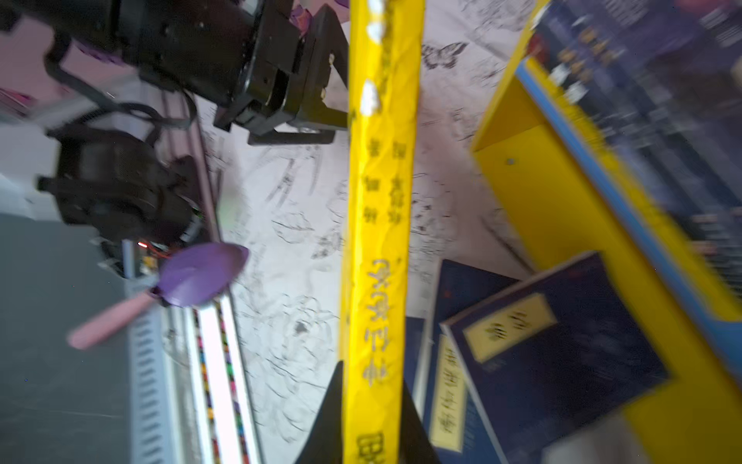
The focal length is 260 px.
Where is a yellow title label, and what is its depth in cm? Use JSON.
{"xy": [506, 327], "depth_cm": 27.2}
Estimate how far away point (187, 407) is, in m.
0.30
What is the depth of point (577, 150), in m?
0.21
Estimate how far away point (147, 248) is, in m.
0.33
